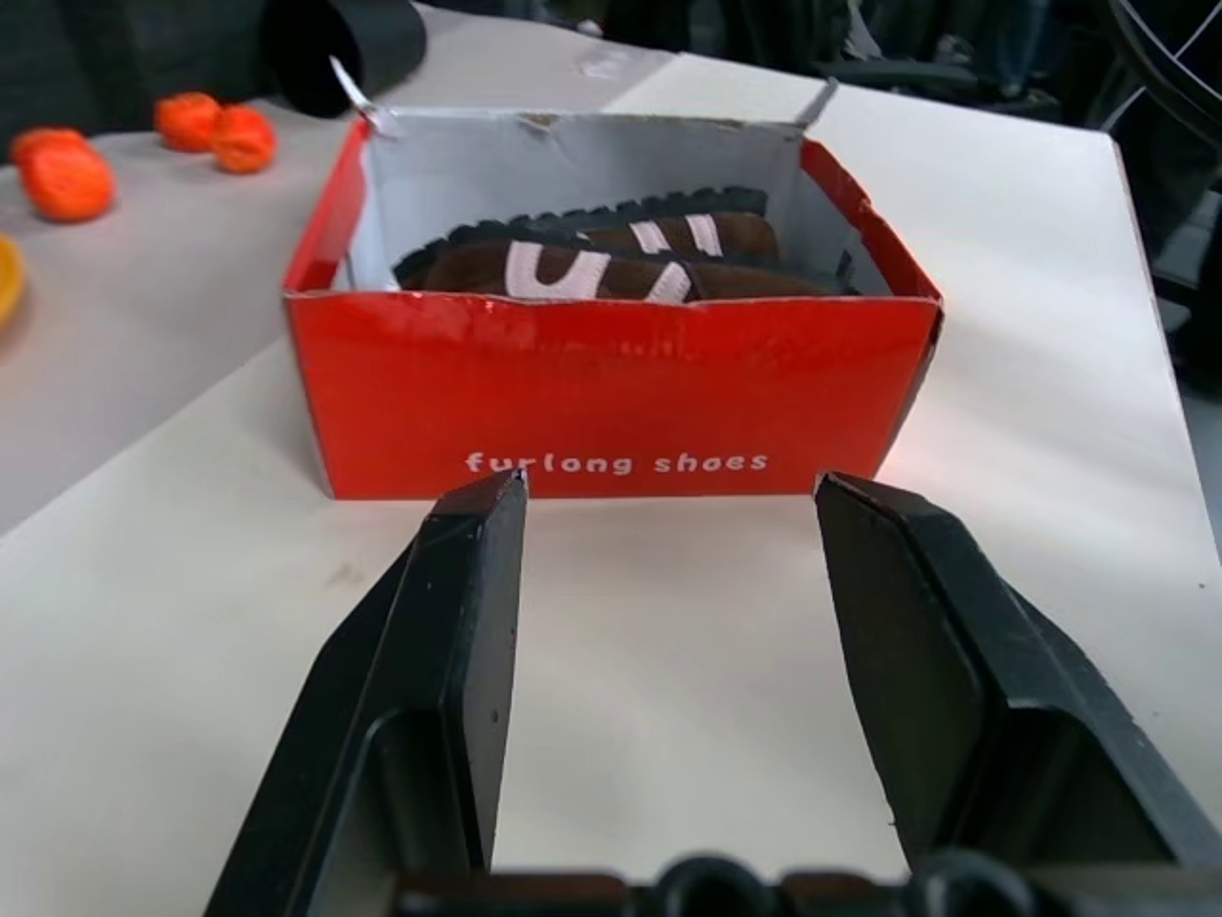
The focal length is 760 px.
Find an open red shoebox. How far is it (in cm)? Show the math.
Position in the image: (608, 402)
Opposite edges: (285, 293), (938, 293)
Size in the image = 938 - 285 = 653 px
Real size ≈ 19.2 cm
Depth = focal length · real size / size in the image = 760 · 19.2 / 653 = 22.3 cm
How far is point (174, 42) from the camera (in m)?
0.46
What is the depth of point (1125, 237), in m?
0.47
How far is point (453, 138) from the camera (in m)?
0.31
